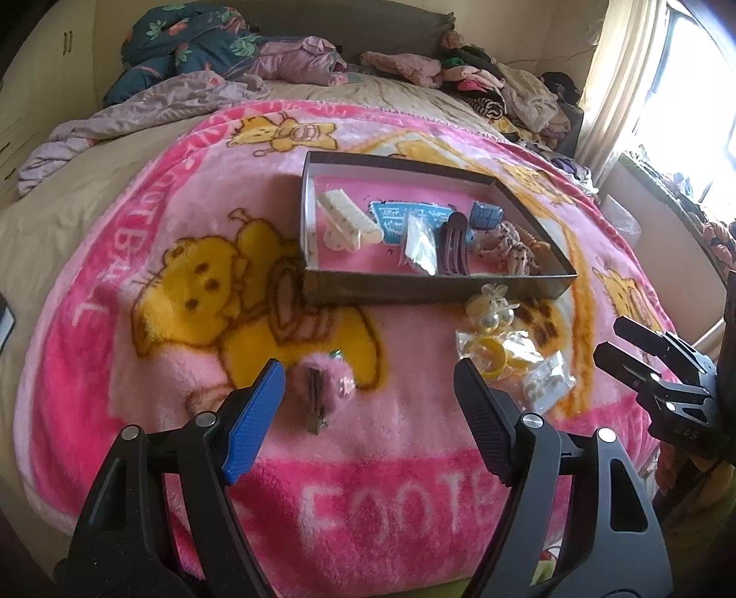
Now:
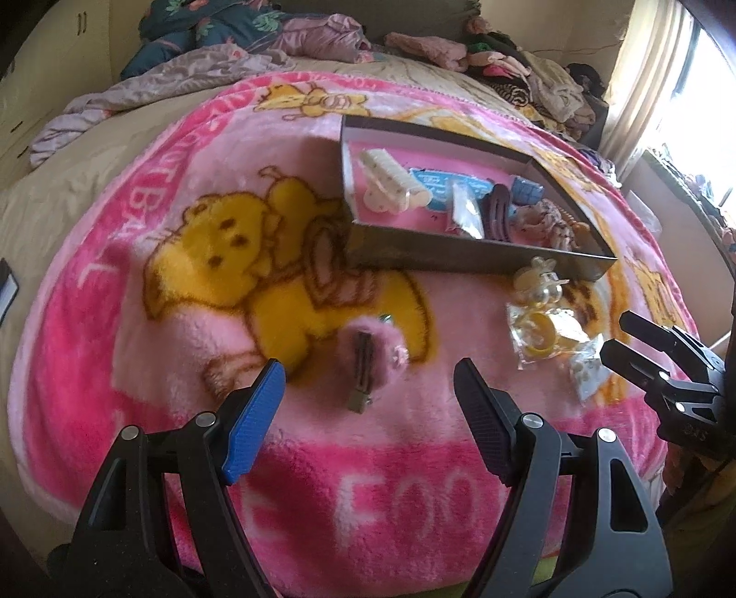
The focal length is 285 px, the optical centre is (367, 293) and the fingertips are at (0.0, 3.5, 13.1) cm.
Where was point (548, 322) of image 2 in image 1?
[498, 346]
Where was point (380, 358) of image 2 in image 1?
[328, 389]
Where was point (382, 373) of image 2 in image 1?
[331, 401]
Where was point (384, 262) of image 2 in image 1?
[339, 300]
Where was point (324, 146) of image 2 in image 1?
[291, 184]
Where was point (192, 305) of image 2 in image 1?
[174, 345]
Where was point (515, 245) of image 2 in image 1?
[463, 276]
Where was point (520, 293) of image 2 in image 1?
[472, 319]
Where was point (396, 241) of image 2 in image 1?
[346, 283]
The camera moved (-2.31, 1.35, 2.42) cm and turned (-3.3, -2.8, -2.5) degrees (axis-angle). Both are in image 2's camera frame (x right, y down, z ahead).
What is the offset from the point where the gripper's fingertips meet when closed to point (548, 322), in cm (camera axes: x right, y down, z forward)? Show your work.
Same point in image 1: (498, 346)
Lens distortion: too large to triangulate
Estimated depth ≈ 18.7 cm
Right of the camera ≈ 14.0 cm
Down from the camera ≈ 2.2 cm
From the fingertips = (right, down, depth) − fingertips = (14.0, 2.2, 18.7) − (0.0, 3.5, 13.1) = (14.0, -1.3, 5.6) cm
Between the fingers? no
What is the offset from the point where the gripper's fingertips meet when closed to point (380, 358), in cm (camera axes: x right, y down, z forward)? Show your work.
Same point in image 1: (328, 389)
Lens distortion: small
Without the rotation = (328, 389) rotated by (3.3, 2.8, 2.5) degrees = (339, 369)
Shift in x = 339 − 380 = -41 px
Pixels from centre = 339 − 367 = -28 px
Depth = (focal length × move right − pixels from centre × move ahead) ÷ shift = (285 × (-2.31) − (-28) × 2.42) ÷ (-41) = (-658.35 − (-67.76)) ÷ (-41) = -590.59 ÷ (-41) = 14.4 cm
Right of the camera = (x − centre x) × depth ÷ focal length = (380 − 367) × 14.4 ÷ 285 = 0.7 cm
Down from the camera = (y − centre y) × depth ÷ focal length = (358 − 293) × 14.4 ÷ 285 = 3.3 cm
From the fingertips = (right, down, depth) − fingertips = (0.7, 3.3, 14.4) − (0.0, 3.5, 13.1) = (0.7, -0.2, 1.3) cm
Between the fingers? maybe
